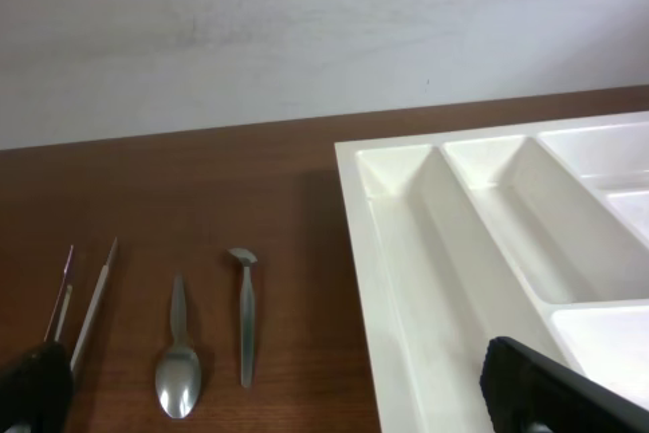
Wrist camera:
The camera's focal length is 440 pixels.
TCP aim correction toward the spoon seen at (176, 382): left: 2.4 inches / down: 5.3 inches
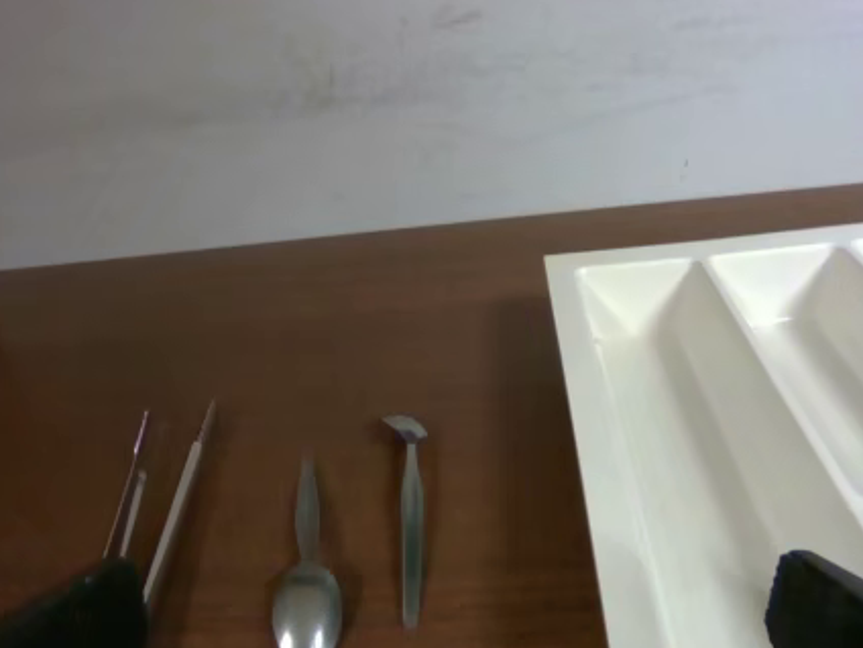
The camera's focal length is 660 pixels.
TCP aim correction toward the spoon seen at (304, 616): left: 2.4 inches / down: 5.3 inches
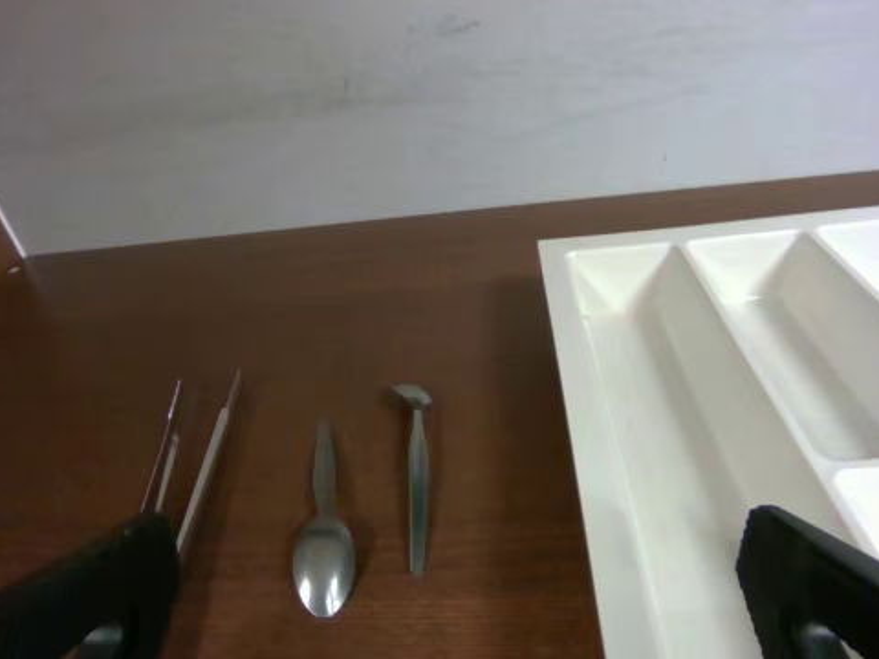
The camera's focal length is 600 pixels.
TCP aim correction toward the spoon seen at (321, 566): left: 2.4 inches / down: 5.3 inches
